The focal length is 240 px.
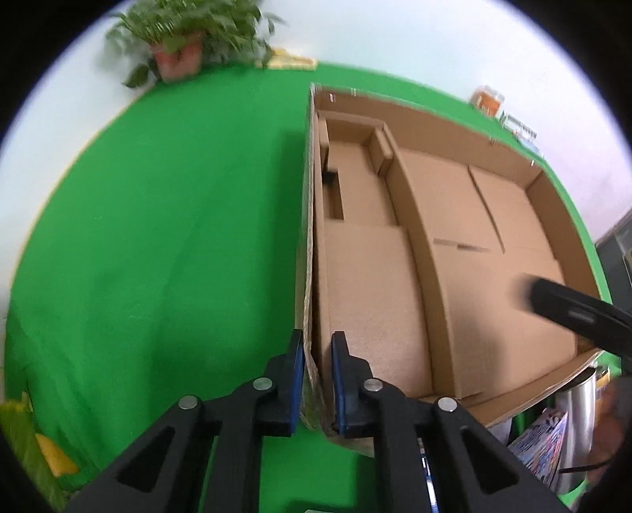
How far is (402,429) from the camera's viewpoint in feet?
0.177

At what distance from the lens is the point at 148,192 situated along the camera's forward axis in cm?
25.5

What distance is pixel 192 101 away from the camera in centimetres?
37.6

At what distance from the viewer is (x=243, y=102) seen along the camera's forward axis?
1.213 feet

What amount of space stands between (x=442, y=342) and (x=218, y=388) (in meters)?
0.179

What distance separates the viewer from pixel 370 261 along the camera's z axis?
16.7cm

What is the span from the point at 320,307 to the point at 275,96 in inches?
18.43

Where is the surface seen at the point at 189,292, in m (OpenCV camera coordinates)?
(-0.121, 0.019, 0.206)

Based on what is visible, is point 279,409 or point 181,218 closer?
point 279,409

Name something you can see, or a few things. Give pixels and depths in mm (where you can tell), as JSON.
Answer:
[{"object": "metal can", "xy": [580, 406]}, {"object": "orange jar", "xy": [487, 99], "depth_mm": 510}, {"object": "large open cardboard box", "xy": [540, 189]}, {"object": "cardboard insert", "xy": [367, 276], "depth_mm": 162}, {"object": "printed packet", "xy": [540, 446]}, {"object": "potted plant", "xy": [178, 47]}]

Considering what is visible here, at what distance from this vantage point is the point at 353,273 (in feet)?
0.531

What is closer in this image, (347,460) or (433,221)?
(347,460)

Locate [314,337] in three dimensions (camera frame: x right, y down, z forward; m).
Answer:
(-0.001, 0.032, 0.116)

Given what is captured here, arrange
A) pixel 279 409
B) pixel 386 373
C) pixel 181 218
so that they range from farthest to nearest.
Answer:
pixel 181 218
pixel 386 373
pixel 279 409

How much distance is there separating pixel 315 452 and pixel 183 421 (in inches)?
5.97

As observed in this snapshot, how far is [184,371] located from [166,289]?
8.2 cm

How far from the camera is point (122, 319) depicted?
0.184 metres

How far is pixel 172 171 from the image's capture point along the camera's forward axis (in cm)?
27.4
